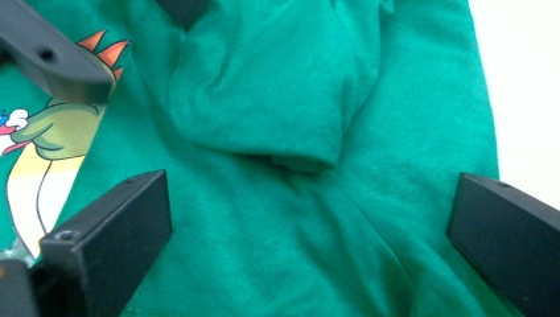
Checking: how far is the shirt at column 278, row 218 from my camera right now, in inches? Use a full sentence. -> The camera sees the shirt at column 278, row 218 at a depth of 3.2 in.
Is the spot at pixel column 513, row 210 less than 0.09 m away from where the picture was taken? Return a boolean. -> True
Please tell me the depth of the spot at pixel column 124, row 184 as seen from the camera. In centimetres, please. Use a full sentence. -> The spot at pixel column 124, row 184 is at a depth of 7.0 cm.
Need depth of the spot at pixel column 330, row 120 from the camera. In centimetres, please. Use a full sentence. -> The depth of the spot at pixel column 330, row 120 is 7.8 cm.
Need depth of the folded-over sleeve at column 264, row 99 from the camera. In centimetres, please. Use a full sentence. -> From the lens, the folded-over sleeve at column 264, row 99 is about 7.8 cm away.
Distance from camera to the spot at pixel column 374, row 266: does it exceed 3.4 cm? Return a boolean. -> True
